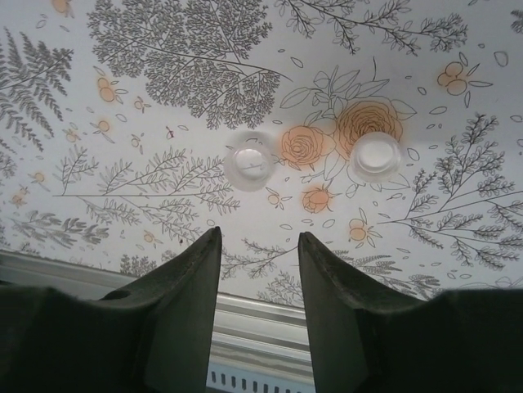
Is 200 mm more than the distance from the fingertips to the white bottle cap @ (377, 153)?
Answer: Yes
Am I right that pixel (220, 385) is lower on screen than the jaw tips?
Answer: Yes
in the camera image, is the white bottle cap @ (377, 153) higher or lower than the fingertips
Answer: Higher
